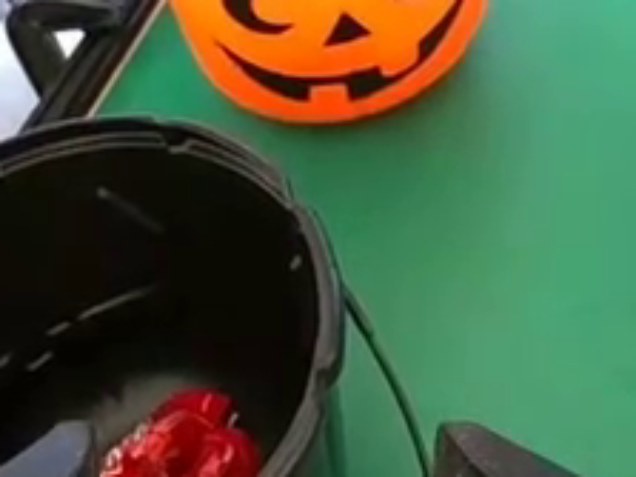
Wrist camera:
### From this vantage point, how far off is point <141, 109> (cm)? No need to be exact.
52 cm

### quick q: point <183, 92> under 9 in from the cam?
Nope

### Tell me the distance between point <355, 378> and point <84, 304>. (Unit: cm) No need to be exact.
11 cm

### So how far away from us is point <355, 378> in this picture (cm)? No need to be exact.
38 cm

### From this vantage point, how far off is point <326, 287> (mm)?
247 mm

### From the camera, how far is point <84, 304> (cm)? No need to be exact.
36 cm

